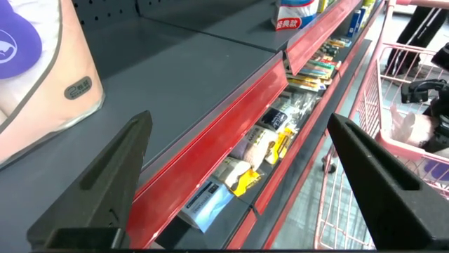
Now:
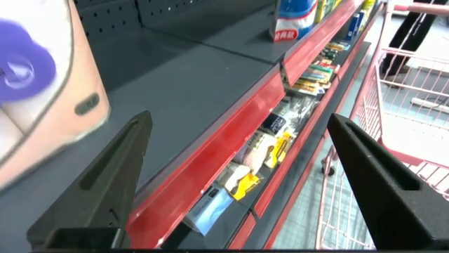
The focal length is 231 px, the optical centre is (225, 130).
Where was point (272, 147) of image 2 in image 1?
[273, 142]
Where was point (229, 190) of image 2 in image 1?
[229, 186]
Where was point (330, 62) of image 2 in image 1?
[331, 58]
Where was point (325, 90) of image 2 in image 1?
[327, 86]
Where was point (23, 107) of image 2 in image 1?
[5, 87]
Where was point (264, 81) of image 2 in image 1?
[266, 69]
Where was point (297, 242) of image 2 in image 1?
[297, 240]
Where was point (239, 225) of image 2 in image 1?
[239, 222]
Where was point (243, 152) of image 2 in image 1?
[244, 147]
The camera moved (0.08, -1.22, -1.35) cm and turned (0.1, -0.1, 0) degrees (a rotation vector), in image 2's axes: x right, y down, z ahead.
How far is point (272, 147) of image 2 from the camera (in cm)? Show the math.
In image 1: (273, 142)
Lens distortion: small
Without the rotation = (273, 142) rotated by (-0.1, 0.1, 0) degrees = (273, 142)
Disparity in y = 142 - 147 = -5 px, too small to triangulate
Estimated depth ~ 68.4 cm
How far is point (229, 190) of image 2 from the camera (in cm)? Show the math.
In image 1: (229, 186)
Lens distortion: small
Without the rotation = (229, 186) rotated by (-0.1, 0.1, 0) degrees = (229, 186)
Disparity in y = 186 - 190 = -4 px, too small to triangulate
Estimated depth ~ 60.3 cm
